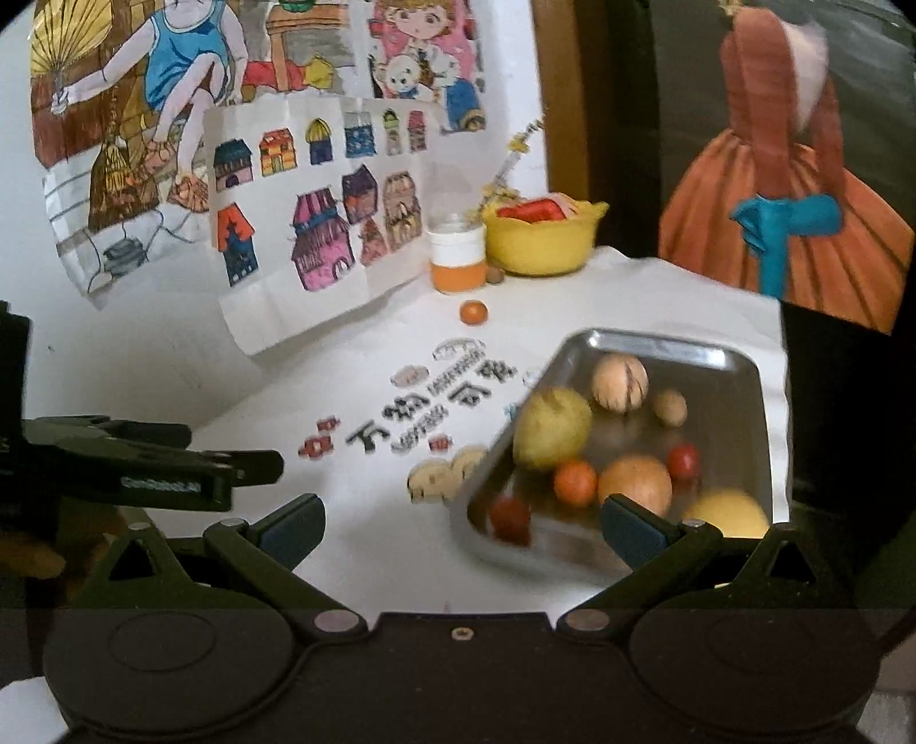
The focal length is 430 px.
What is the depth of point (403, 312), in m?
0.556
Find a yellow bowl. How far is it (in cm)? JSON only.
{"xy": [542, 249], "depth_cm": 57.1}
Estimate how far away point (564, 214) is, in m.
0.554
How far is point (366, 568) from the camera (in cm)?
24.1
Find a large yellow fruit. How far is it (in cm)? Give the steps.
Pixel: (555, 419)
Opposite edges: (544, 470), (561, 387)
Span in pixels = sqrt((561 - 544)^2 + (470 - 387)^2) = 85 px
True span: about 5.7 cm
Depth = focal length * true span / span in pixels = 430 * 5.7 / 85 = 28.8 cm
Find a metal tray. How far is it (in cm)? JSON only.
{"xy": [717, 380], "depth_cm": 35.8}
